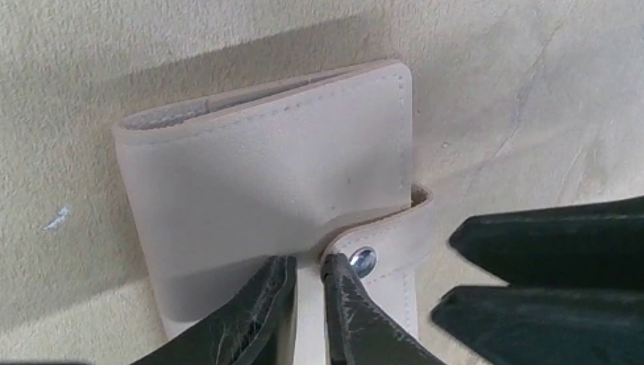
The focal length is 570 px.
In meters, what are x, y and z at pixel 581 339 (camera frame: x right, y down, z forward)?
(0.054, 0.033, 0.116)

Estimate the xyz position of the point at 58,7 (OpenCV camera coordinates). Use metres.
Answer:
(-0.052, -0.035, 0.112)

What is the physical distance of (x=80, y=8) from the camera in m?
0.114

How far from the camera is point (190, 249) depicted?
0.134 metres

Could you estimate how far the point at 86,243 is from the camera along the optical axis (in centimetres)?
13.7

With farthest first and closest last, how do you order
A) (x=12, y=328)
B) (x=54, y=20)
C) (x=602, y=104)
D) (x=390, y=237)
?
(x=602, y=104) > (x=390, y=237) > (x=12, y=328) > (x=54, y=20)

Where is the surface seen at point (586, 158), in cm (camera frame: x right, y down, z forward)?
(11.2, -1.0, 23.5)

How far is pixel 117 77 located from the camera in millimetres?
124

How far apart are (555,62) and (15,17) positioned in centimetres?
16.7

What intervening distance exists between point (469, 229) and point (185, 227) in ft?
0.234

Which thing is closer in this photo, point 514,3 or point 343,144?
point 343,144

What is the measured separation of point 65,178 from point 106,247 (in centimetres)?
2.1

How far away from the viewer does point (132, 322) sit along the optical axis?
0.501ft

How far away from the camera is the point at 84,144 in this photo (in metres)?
0.126

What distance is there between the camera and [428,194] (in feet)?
0.569

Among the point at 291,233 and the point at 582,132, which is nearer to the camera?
the point at 291,233

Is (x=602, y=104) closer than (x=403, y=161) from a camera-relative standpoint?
No

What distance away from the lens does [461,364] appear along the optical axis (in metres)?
0.252

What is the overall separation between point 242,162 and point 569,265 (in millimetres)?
85

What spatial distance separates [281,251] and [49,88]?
6.6cm

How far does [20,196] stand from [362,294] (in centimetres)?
7.7

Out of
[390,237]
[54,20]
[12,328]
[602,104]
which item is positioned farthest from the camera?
[602,104]

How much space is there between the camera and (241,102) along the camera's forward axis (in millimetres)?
137
